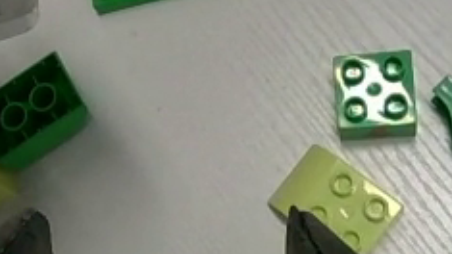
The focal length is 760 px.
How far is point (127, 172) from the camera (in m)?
0.34
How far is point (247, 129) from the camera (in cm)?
33.5
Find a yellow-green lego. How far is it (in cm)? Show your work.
Location: (324, 185)
Endpoints: (290, 173), (380, 236)
Apparent size = sqrt((380 - 290)^2 + (236 - 173)^2) = 110 px
Real size: about 4.5 cm
Distance from the camera = focal length * real size / apparent size = 760 * 4.5 / 110 = 31.1 cm
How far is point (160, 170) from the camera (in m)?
0.34
